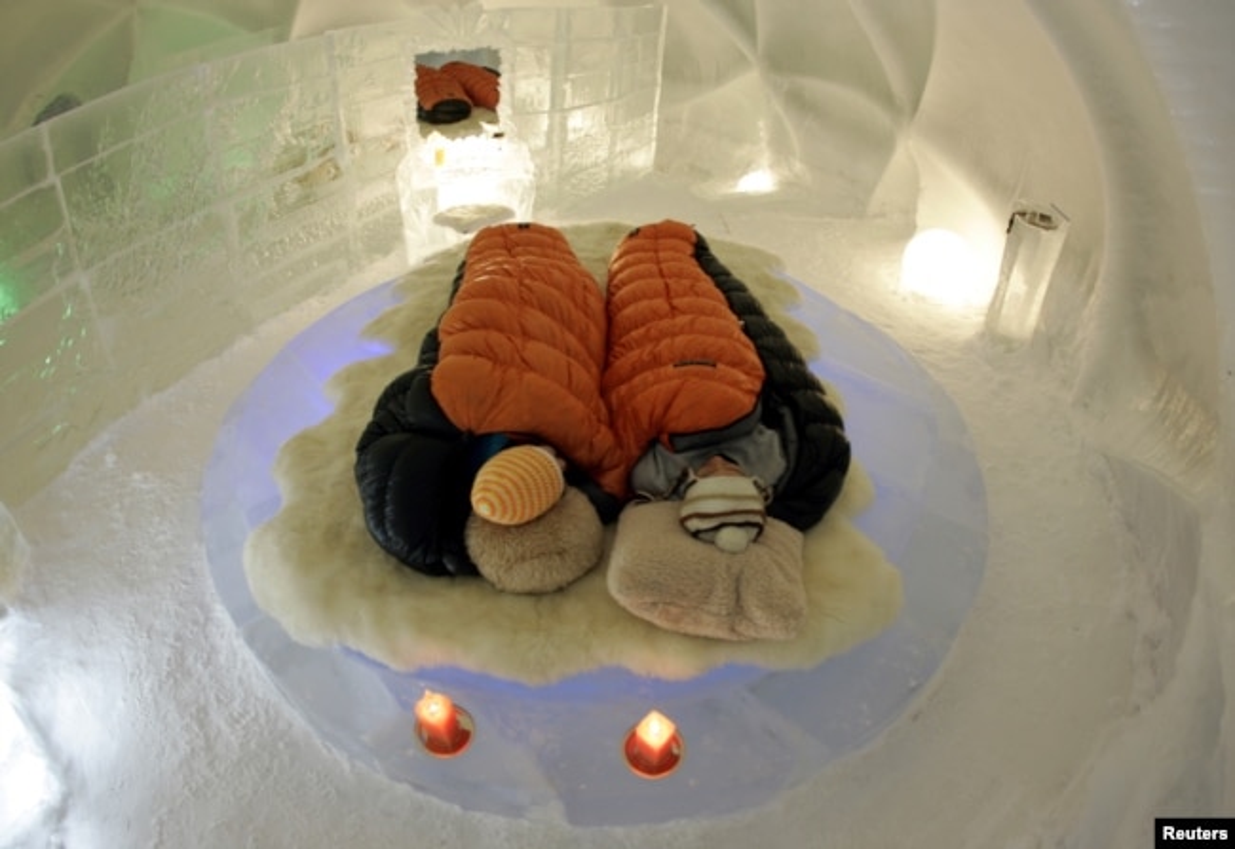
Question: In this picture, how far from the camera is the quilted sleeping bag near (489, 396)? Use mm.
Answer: 3334 mm.

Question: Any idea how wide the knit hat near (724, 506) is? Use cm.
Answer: 23.7 cm.

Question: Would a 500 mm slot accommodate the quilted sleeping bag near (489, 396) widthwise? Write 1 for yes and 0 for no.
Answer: 0

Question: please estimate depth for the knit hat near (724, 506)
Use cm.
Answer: 313.4 cm.

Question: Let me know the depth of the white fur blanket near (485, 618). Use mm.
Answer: 3163 mm.

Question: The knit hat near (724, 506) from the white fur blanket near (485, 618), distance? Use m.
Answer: 0.720 m.

